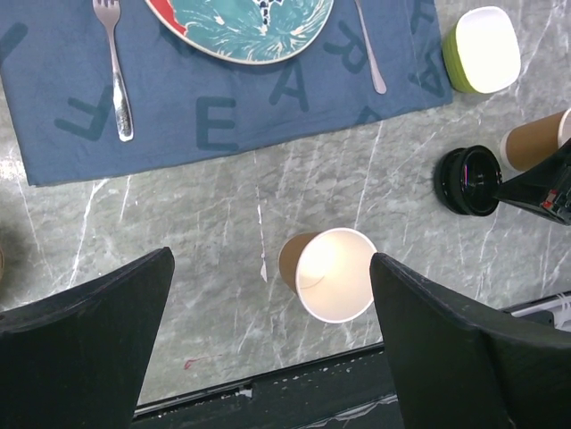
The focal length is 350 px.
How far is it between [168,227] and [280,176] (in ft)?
0.438

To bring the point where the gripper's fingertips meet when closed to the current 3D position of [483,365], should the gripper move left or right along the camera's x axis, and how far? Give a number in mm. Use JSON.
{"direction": "right", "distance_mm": 43}

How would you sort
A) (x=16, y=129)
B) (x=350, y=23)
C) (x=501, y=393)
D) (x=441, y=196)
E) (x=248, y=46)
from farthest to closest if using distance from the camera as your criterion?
(x=441, y=196) > (x=350, y=23) > (x=248, y=46) > (x=16, y=129) > (x=501, y=393)

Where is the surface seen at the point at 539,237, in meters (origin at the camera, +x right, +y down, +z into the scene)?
(0.404, 0.032, 0.547)

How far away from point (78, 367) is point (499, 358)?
0.090 m

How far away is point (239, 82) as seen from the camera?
0.372 meters

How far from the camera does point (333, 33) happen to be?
1.344ft

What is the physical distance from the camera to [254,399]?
0.391 meters

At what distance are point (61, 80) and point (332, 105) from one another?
0.908ft

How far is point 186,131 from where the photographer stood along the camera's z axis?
35.6 centimetres

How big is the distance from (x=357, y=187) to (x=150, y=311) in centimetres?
34.3

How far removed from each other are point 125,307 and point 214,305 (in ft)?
0.913

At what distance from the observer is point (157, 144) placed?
1.139 feet

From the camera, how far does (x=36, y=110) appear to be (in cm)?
30.5

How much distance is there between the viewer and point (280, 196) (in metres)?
0.397

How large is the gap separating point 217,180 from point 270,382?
0.237 metres

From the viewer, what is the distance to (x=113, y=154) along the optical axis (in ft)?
1.092

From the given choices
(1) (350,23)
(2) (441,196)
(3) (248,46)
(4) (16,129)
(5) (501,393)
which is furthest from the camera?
(2) (441,196)

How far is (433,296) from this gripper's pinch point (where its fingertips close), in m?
0.072

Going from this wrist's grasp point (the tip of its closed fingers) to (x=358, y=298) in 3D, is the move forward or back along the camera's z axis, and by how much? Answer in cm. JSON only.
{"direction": "forward", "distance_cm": 18.5}

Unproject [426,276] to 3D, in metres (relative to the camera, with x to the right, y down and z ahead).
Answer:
(0.193, 0.081, 0.471)

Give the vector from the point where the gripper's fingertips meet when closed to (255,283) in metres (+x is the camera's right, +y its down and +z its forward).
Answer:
(-0.026, 0.057, 0.240)

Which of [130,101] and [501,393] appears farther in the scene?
[130,101]

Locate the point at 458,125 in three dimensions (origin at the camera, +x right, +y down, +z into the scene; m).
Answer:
(0.242, -0.127, 0.484)

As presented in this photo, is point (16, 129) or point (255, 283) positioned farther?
point (255, 283)

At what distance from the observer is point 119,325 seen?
103 mm

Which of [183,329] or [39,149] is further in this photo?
[183,329]
